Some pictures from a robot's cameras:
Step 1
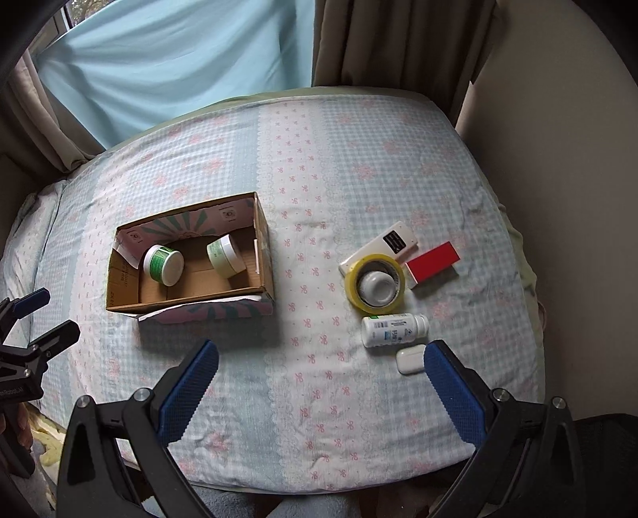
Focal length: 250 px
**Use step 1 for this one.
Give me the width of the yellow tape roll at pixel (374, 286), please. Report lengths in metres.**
Maybe 0.096 m.

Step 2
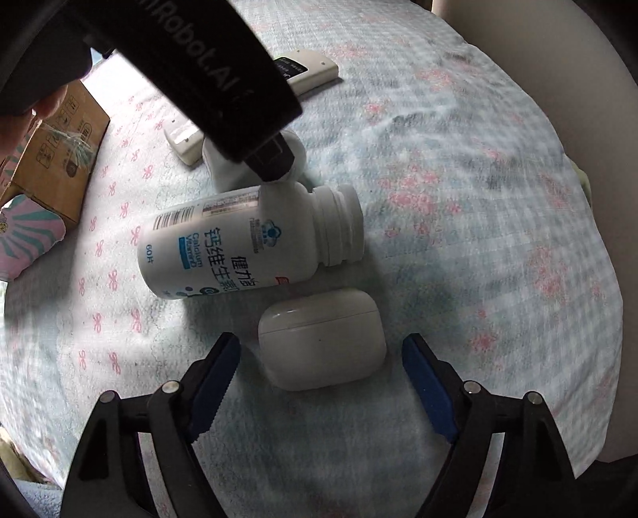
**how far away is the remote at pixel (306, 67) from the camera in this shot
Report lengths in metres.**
Close to 0.145 m.

